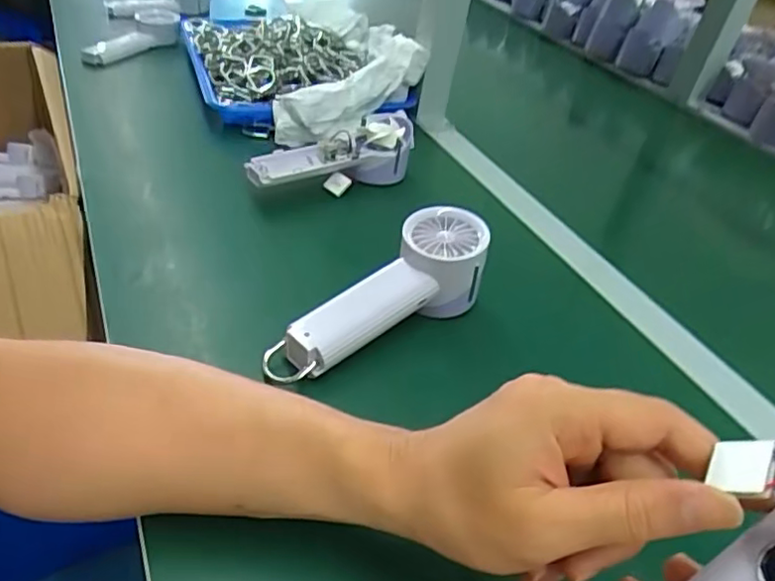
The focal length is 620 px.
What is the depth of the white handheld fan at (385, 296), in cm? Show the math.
Opposite edges: (284, 385), (474, 213)
Physical size ≈ 18.6 cm
Size in the image = √((474 − 284)² + (385 − 213)²) = 256 px
Distance from the camera = focal length × physical size / size in the image = 620 × 18.6 / 256 = 45.0 cm
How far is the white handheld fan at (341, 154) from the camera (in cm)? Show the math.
Opposite edges: (244, 168), (413, 145)
Physical size ≈ 16.8 cm
Size in the image = √((413 − 244)² + (168 − 145)²) = 171 px
Distance from the camera = focal length × physical size / size in the image = 620 × 16.8 / 171 = 60.9 cm
